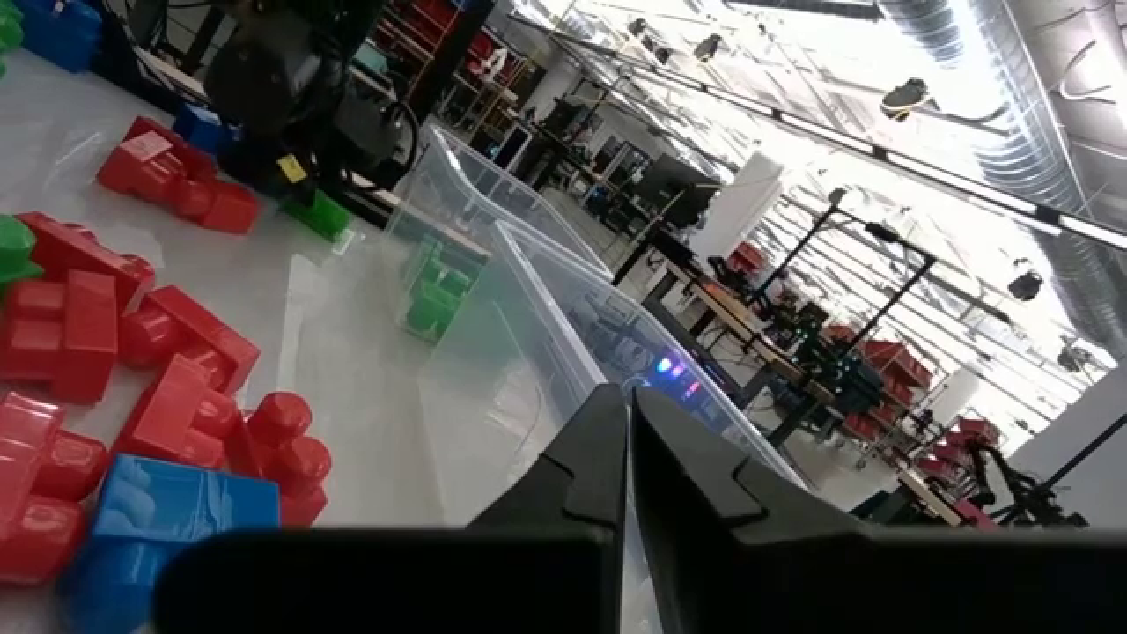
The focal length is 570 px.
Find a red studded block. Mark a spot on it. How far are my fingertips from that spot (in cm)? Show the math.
Where the fingertips would meet: pixel (616, 414), depth ~ 10.9 cm
Red studded block: pixel (53, 460), depth ~ 20.5 cm
Ahead = object depth - fingertip depth = 20.5 - 10.9 = 9.6 cm
Right of the fingertips ~ -19.5 cm
Down from the fingertips ~ 3.4 cm
Distance = sqrt(ahead**2 + right**2 + down**2) = sqrt(9.6**2 + (-19.5)**2 + 3.4**2) = 22.0 cm
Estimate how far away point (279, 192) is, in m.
0.572
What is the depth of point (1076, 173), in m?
3.634
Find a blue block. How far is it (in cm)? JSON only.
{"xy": [169, 504], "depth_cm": 21.3}
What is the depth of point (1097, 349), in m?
4.332
